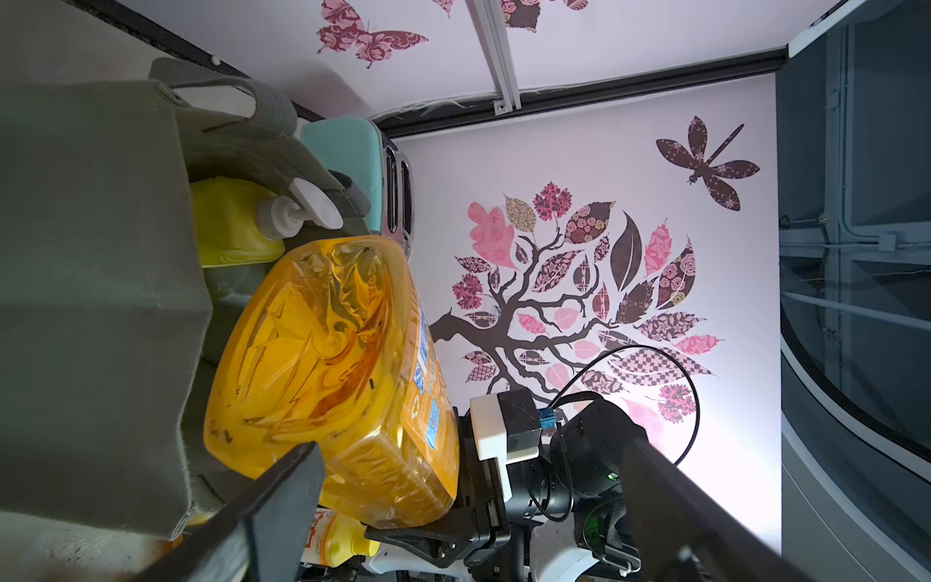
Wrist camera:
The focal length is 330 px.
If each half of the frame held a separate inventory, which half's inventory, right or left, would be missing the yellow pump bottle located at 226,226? right
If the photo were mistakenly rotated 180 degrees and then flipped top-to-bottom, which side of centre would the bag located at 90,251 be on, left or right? right
